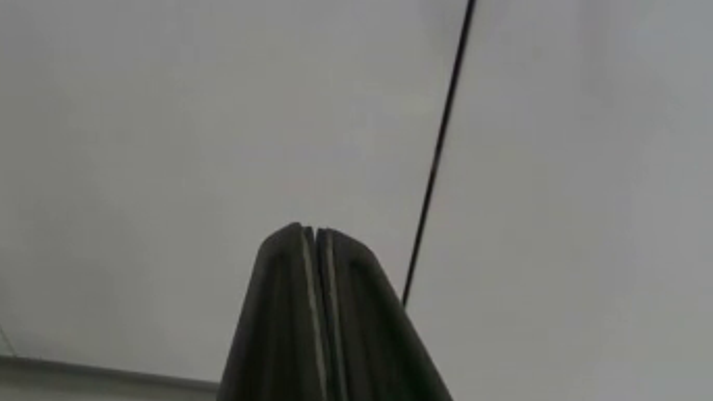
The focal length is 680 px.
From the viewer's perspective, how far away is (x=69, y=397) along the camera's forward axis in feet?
2.464

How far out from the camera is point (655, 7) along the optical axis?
1.256 feet

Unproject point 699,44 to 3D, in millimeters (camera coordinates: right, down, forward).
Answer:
(180, -81, 397)

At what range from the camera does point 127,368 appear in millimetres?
672

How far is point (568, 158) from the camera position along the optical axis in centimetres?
45.6

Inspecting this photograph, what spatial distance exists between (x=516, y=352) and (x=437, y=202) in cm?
20.6

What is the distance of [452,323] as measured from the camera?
588 millimetres

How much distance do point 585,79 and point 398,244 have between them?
0.175 m

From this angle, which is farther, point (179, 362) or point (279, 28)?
point (179, 362)

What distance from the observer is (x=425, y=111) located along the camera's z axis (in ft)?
1.416

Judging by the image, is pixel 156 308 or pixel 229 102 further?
pixel 156 308

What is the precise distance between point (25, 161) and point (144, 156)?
0.092 m

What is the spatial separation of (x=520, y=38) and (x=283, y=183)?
179 millimetres

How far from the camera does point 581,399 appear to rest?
673 millimetres

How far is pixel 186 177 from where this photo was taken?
47.7 cm

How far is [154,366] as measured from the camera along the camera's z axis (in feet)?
2.195

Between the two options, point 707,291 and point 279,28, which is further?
point 707,291

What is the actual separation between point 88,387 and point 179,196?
0.403 meters

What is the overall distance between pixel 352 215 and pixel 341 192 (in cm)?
2.4

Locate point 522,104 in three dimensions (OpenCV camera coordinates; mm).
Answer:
(97, -55, 427)

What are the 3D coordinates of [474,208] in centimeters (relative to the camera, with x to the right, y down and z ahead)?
(8.1, 0.7, 49.1)
